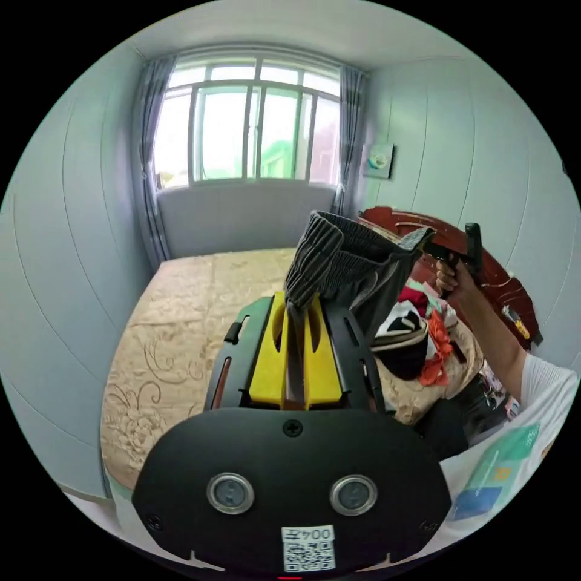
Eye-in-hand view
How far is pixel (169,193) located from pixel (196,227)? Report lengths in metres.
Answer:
About 0.58 m.
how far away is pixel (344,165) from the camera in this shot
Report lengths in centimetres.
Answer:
About 198 cm.
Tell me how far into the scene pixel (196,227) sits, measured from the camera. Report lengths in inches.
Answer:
About 75 in.
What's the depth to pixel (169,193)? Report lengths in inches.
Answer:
About 61 in.
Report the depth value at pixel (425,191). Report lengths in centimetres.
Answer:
About 124 cm.
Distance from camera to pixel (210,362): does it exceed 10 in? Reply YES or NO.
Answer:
YES.
